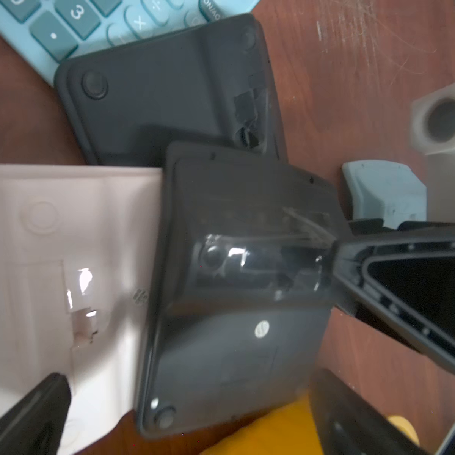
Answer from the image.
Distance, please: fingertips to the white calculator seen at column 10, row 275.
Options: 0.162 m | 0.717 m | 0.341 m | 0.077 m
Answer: 0.077 m
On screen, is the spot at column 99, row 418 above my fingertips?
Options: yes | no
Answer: no
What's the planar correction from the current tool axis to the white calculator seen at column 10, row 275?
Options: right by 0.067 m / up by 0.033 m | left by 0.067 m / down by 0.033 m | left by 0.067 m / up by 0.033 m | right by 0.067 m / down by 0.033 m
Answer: left by 0.067 m / up by 0.033 m
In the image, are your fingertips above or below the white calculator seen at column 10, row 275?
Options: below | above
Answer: below
